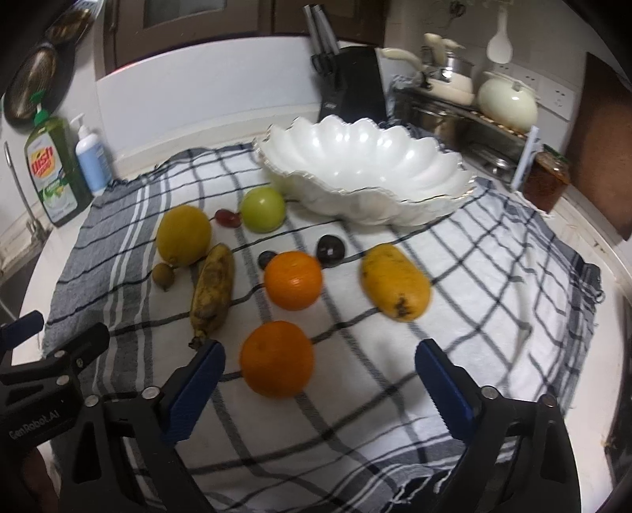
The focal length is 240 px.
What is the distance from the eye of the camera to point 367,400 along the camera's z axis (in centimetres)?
14.2

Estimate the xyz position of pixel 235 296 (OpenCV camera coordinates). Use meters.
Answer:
(-0.070, 0.021, 0.195)

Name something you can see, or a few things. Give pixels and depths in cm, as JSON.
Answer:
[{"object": "white scalloped bowl", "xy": [419, 205], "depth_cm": 19.4}, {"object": "banana", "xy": [211, 288], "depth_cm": 17.0}, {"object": "green apple", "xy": [263, 209], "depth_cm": 22.8}, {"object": "mango", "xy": [395, 281], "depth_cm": 17.0}, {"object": "checked cloth", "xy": [454, 300], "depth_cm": 20.0}, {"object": "lemon", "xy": [184, 235], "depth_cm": 18.6}]

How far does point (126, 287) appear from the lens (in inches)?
7.57

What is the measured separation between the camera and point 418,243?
0.823ft

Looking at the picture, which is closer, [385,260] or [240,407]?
[240,407]

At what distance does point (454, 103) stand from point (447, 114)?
0.036m

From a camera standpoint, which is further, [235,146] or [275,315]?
[235,146]

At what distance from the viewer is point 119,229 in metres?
0.255

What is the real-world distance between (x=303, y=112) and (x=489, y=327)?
0.585 m

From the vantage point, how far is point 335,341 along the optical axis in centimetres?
17.2

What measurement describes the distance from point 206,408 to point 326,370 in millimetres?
87

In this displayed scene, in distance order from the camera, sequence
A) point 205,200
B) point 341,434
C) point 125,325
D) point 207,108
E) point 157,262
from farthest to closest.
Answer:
point 207,108 > point 205,200 > point 157,262 > point 125,325 > point 341,434

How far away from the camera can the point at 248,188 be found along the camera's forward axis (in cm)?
31.5

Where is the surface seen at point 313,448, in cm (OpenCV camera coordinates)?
(-0.4, 10.8, 12.1)

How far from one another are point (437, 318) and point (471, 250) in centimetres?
12.1

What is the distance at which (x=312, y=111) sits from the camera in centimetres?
51.5

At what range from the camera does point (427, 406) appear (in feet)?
0.455
